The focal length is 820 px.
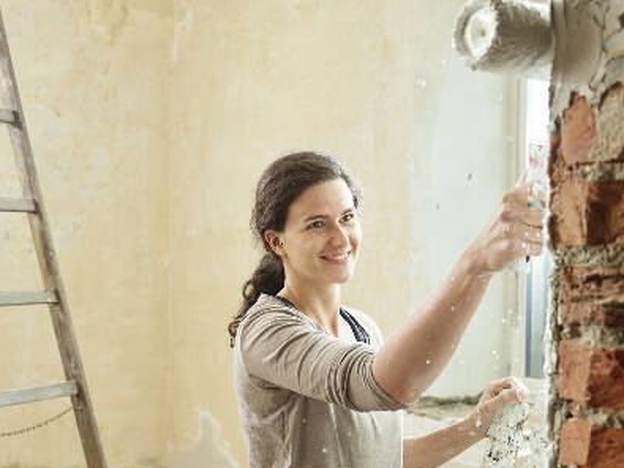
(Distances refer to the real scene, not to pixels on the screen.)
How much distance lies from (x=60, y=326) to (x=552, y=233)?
5.61 feet

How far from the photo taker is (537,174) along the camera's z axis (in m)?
0.99

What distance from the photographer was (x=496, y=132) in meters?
2.86

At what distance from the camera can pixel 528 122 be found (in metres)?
2.80

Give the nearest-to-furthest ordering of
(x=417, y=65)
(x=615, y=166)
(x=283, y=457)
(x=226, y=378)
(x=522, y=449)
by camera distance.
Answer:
(x=615, y=166)
(x=283, y=457)
(x=522, y=449)
(x=417, y=65)
(x=226, y=378)

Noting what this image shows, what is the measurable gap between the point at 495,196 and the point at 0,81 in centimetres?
165

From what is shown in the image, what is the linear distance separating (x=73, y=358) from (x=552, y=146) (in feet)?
5.52

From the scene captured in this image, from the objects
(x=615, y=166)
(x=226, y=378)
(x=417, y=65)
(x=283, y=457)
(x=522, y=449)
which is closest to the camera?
(x=615, y=166)

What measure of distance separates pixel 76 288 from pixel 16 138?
5.20 feet

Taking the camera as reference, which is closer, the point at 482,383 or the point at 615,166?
the point at 615,166

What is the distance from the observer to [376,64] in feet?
9.64

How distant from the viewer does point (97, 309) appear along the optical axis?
3.91m

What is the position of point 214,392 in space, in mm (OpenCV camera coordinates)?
(-455, 738, 3771)

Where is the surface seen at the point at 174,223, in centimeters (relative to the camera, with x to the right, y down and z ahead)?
(-69, -5, 410)

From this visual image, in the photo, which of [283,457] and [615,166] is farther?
[283,457]

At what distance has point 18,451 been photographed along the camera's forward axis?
370cm

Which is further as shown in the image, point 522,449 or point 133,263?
point 133,263

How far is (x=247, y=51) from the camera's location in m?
3.59

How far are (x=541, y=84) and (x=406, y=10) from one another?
1.73ft

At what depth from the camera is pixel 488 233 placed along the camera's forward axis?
1.00m

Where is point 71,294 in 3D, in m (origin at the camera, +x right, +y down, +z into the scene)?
(-1.13, 0.29, 3.84)

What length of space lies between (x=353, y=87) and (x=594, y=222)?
2189mm

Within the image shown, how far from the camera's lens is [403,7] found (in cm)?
284
